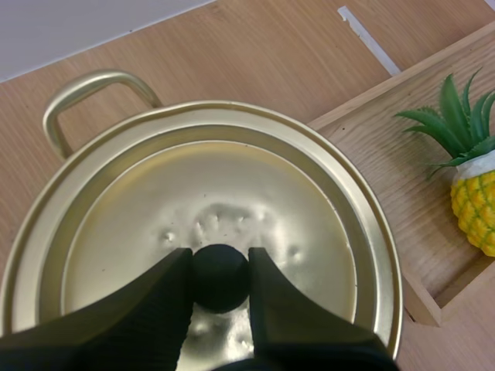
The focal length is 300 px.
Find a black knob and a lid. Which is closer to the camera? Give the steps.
Black knob: at (220, 277), depth: about 11.2 cm
Lid: at (231, 185), depth: about 14.8 cm
Depths: 11.2 < 14.8
Closer to the camera: black knob
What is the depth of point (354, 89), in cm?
26.4
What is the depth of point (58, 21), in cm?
23.1
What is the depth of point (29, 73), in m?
0.223
